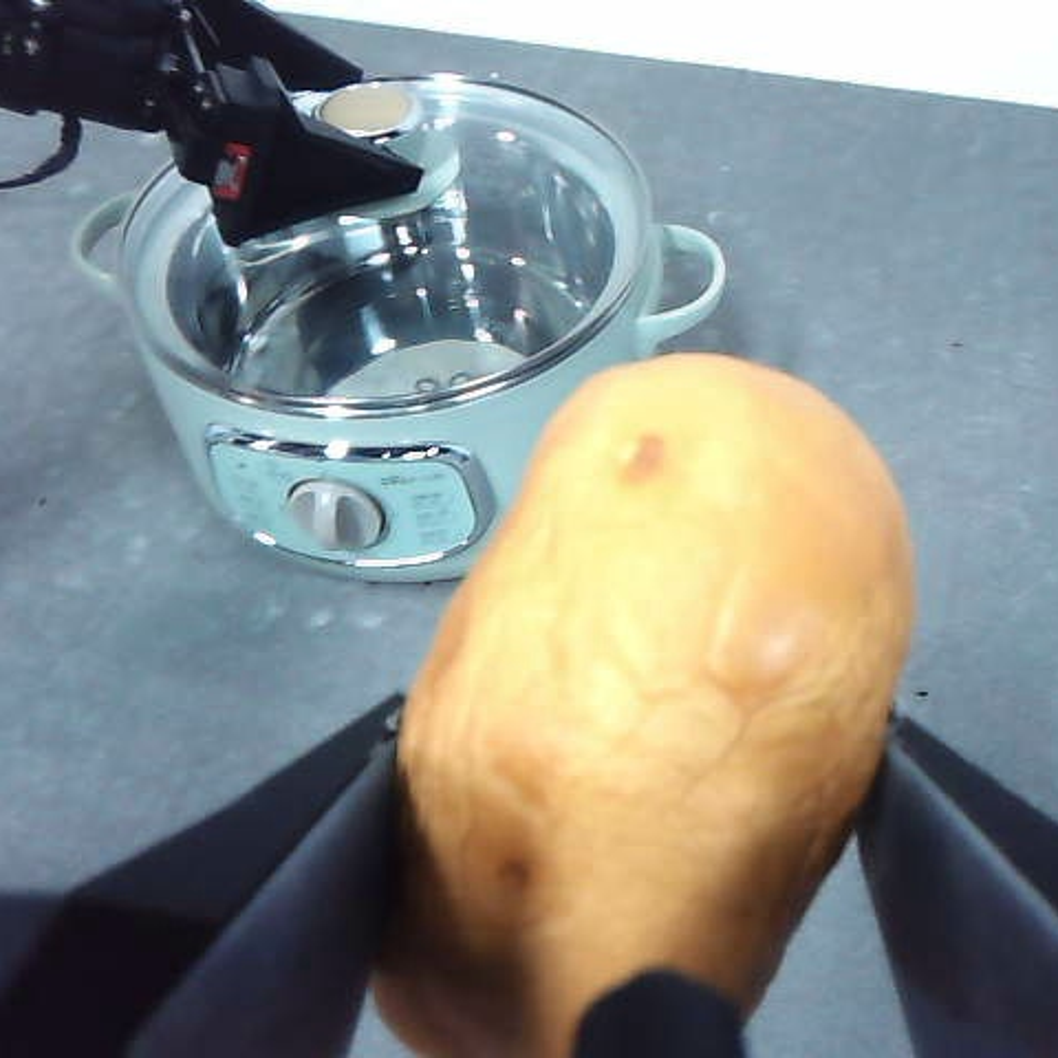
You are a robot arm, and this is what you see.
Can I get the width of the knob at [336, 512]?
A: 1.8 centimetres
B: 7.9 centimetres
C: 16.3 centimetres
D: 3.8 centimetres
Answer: D
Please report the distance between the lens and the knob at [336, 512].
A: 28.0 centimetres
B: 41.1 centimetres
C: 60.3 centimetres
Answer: B
